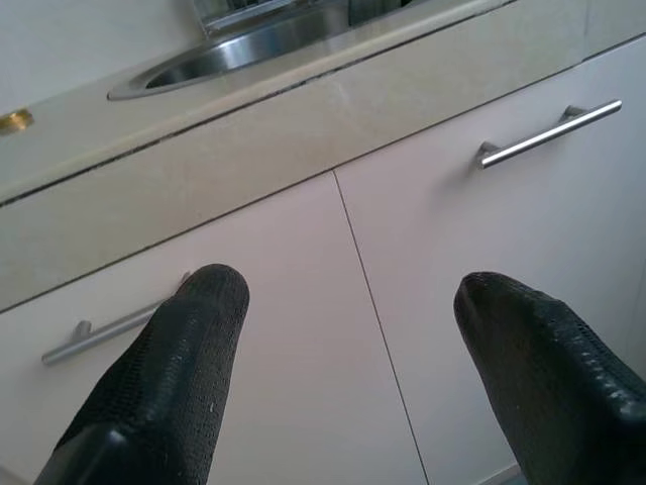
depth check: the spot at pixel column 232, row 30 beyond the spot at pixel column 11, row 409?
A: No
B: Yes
B: Yes

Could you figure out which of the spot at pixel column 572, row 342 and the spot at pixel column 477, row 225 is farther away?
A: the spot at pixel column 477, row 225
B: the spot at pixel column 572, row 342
A: the spot at pixel column 477, row 225

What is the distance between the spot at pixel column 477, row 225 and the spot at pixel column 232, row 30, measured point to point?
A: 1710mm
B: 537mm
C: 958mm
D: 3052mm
B: 537mm

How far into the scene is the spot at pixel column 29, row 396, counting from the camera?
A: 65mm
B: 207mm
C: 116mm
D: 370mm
D: 370mm

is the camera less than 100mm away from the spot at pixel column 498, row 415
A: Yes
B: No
A: Yes

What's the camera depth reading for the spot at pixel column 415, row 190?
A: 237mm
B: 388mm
B: 388mm

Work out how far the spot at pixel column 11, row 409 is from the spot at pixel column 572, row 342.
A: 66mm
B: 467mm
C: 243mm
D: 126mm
B: 467mm

